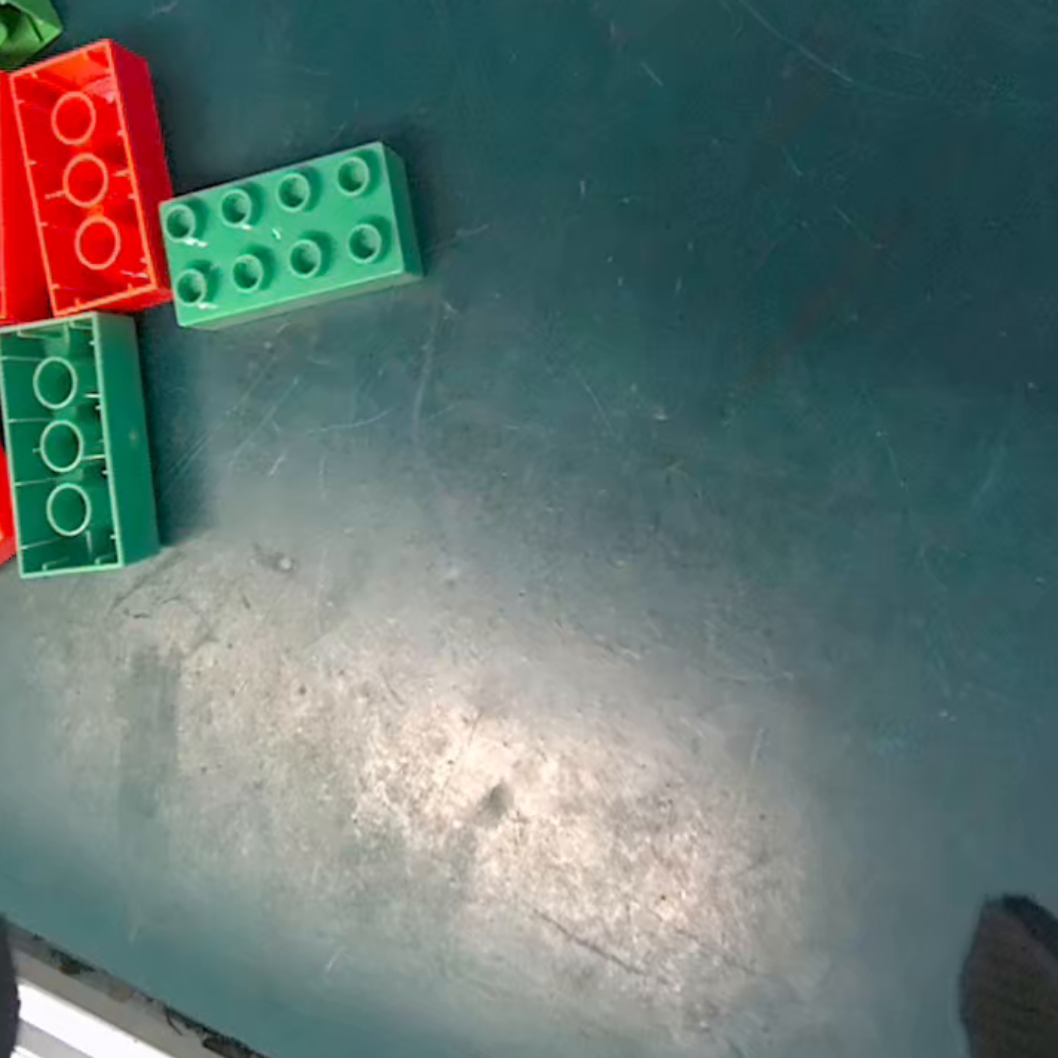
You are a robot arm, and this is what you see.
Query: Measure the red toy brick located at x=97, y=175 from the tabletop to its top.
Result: 2.2 centimeters
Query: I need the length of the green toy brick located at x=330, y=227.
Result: 6.6 centimeters
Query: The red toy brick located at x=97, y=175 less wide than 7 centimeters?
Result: yes
